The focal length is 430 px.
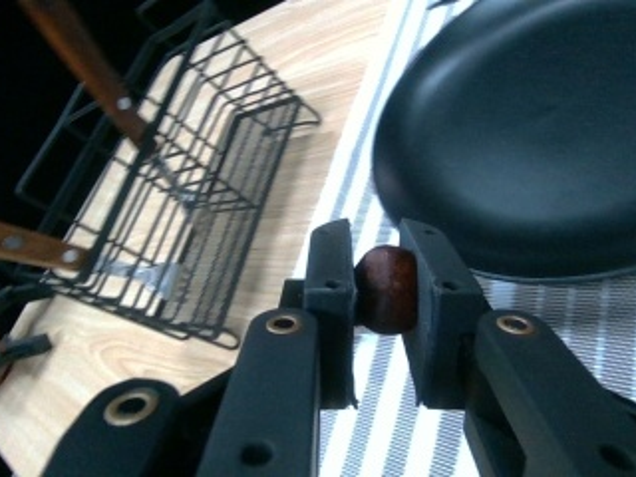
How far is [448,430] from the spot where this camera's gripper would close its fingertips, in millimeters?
124

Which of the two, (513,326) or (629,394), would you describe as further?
(629,394)

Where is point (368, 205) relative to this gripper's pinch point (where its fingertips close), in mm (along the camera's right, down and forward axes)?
(22, -29, 180)

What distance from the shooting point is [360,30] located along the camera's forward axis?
1.338ft

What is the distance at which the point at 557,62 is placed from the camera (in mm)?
239

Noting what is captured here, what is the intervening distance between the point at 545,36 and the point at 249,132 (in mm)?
266

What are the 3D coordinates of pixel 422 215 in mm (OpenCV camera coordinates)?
(58, -13, 236)

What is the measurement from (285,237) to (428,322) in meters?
0.258

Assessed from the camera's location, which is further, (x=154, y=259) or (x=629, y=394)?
(x=154, y=259)

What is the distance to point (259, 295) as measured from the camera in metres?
0.319

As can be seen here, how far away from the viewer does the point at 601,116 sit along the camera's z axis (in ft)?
0.687

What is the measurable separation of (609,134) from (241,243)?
26.5 cm

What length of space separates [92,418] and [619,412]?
0.210 ft

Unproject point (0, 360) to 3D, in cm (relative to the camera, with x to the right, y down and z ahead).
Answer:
(-33.6, 13.0, 46.5)

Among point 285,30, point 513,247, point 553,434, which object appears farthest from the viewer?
point 285,30

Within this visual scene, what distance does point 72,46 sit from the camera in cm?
19.8

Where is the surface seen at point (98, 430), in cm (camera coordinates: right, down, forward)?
(-2.6, 2.3, 5.2)

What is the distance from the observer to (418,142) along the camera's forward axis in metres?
0.273

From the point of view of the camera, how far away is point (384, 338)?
0.236m

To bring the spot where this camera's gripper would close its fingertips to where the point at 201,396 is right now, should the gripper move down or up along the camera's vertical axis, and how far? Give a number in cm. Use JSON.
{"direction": "down", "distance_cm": 1.7}

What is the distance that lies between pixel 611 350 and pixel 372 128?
218 mm

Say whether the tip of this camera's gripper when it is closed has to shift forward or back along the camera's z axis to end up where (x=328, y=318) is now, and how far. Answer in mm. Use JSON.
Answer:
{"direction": "back", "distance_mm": 36}

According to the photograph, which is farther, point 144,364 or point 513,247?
point 144,364

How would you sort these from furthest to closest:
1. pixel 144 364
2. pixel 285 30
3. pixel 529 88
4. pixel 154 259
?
1. pixel 285 30
2. pixel 154 259
3. pixel 144 364
4. pixel 529 88

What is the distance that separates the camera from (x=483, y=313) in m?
0.076

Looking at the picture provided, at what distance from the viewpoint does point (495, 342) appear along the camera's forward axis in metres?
0.065

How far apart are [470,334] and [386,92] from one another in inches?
11.56
